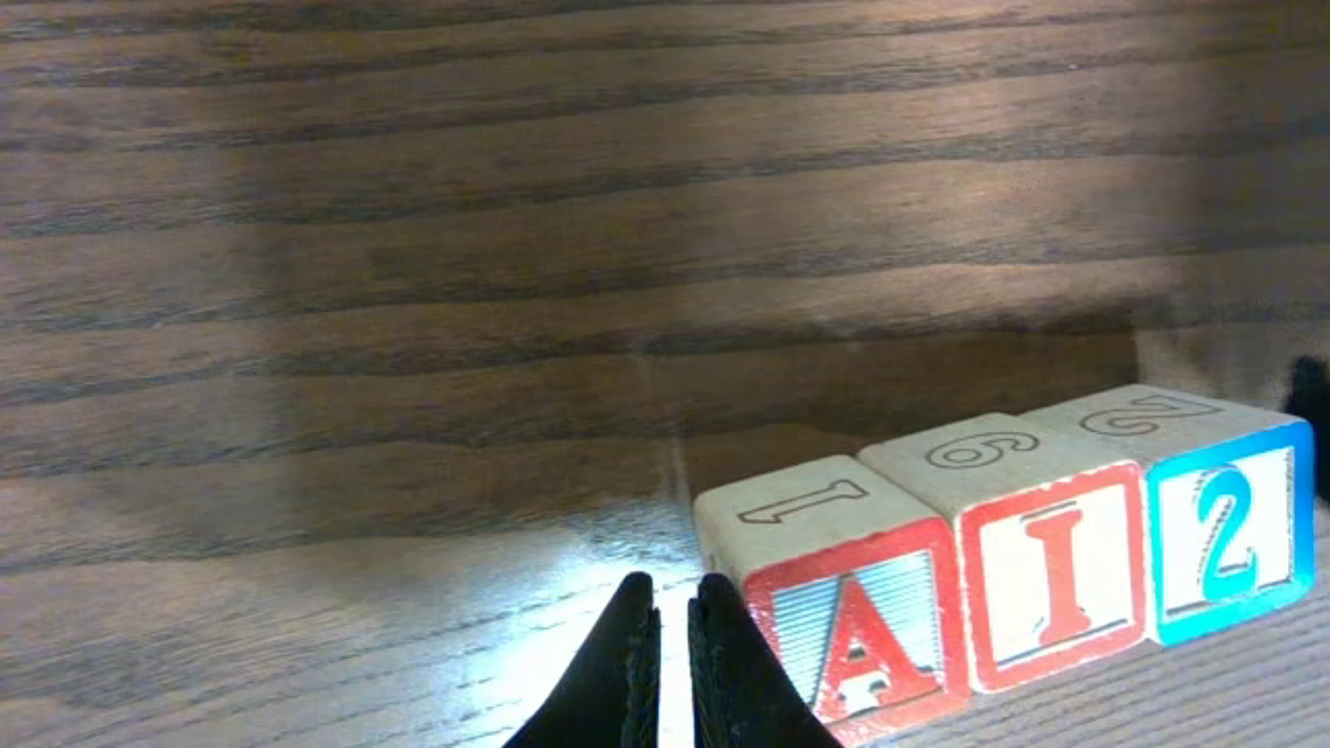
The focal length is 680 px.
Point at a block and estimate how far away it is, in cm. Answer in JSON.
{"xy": [1031, 489], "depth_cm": 9.2}
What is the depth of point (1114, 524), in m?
0.094
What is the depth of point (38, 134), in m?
0.088
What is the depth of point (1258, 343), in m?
0.131
